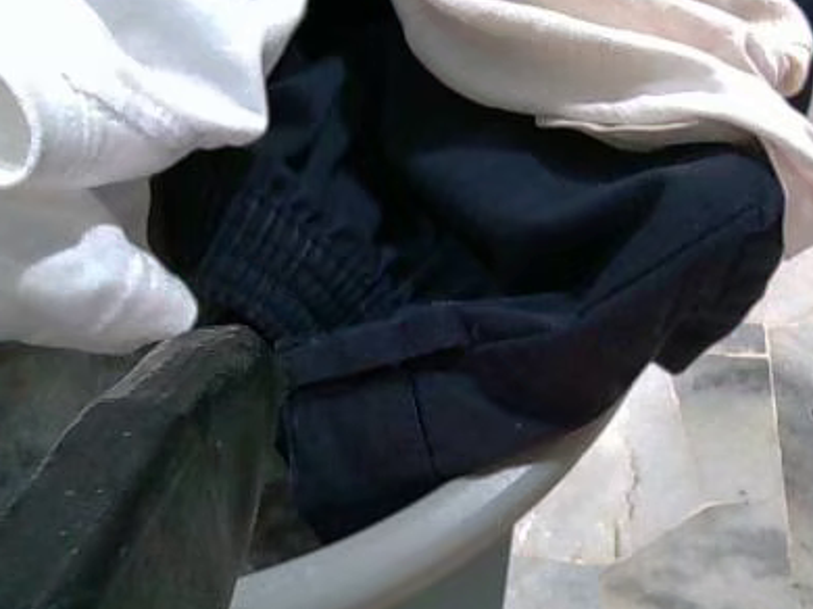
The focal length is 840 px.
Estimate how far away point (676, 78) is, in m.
0.20
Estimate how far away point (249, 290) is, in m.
0.23
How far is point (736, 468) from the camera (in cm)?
89.5
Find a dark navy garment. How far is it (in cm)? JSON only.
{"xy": [463, 274], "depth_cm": 23.5}
